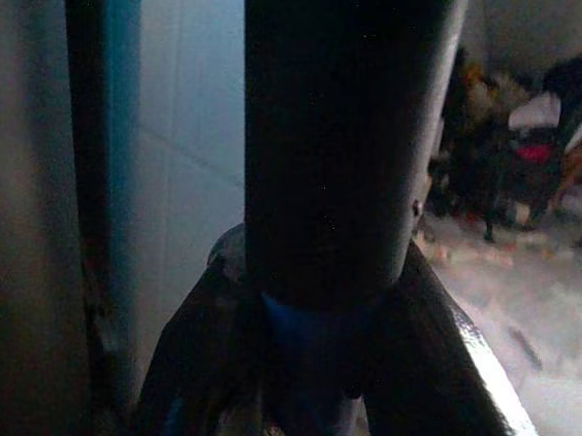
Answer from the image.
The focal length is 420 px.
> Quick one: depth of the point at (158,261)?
~691mm
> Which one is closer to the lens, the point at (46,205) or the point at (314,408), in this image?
The point at (314,408)
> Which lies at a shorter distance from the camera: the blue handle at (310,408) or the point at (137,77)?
The blue handle at (310,408)
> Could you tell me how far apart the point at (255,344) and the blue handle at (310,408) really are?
~25mm
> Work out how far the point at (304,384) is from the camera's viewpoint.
~74mm
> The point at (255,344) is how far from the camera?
~61mm
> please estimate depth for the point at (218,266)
~68mm
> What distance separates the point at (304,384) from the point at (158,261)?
~658mm
